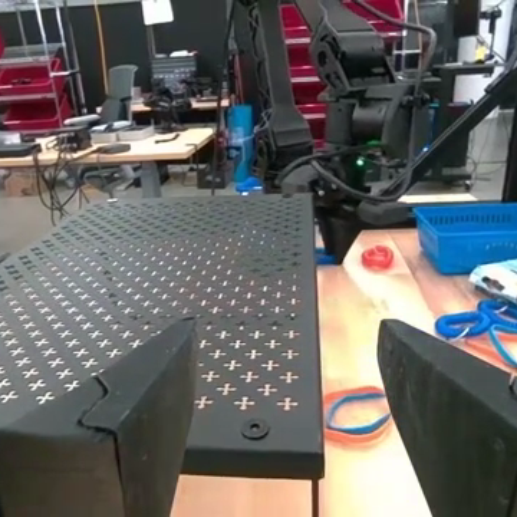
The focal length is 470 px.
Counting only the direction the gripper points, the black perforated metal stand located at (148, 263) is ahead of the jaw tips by eighteen centimetres.
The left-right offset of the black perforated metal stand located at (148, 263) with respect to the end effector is seven centimetres left.
